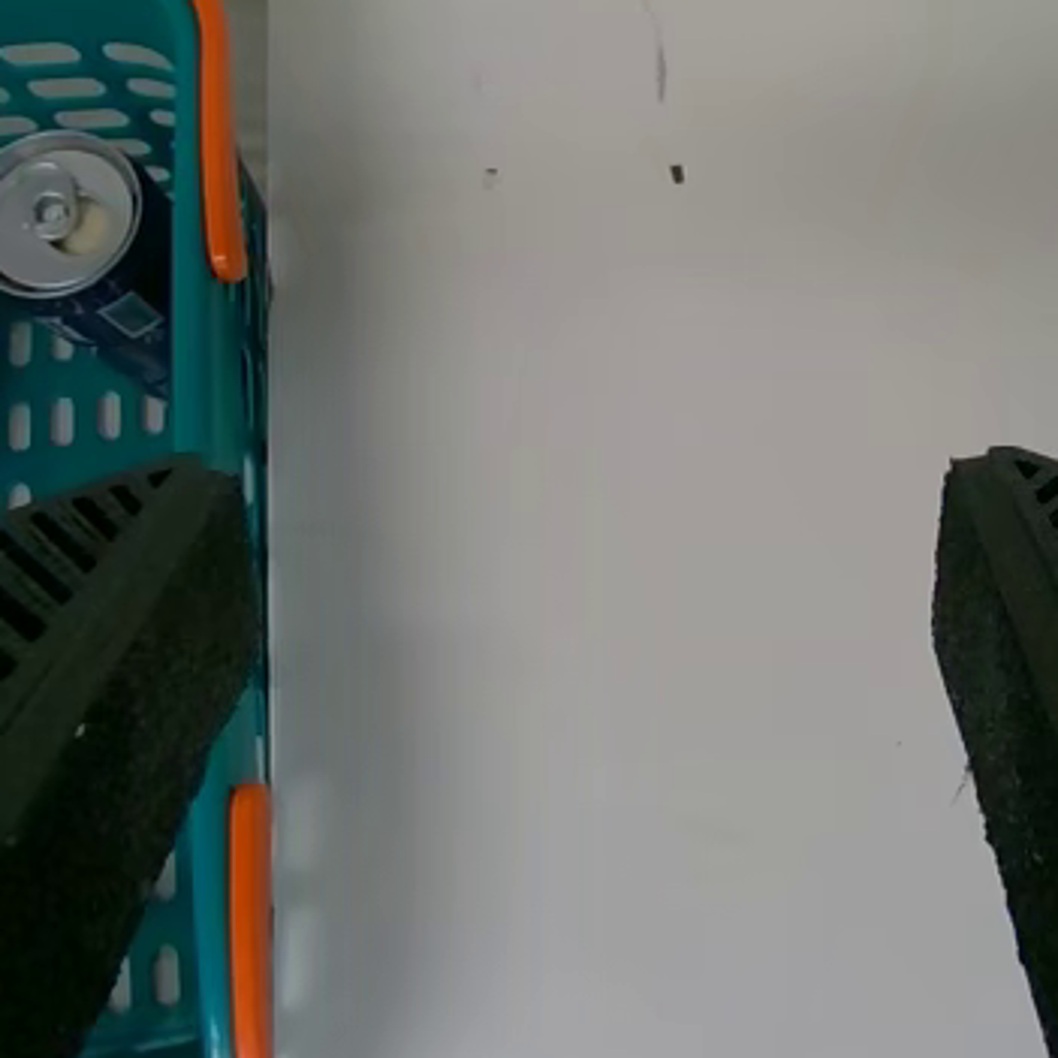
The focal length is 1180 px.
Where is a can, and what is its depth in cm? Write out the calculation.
Pixel: (61, 218)
Opposite edges: (42, 323), (149, 181)
Apparent size = √((149 - 42)² + (323 - 181)²) = 178 px
Actual size ≈ 5.4 cm
Depth = focal length × actual size / apparent size = 1180 × 5.4 / 178 = 35.8 cm
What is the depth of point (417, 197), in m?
0.366
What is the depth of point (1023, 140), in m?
0.374
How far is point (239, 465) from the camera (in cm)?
30.8
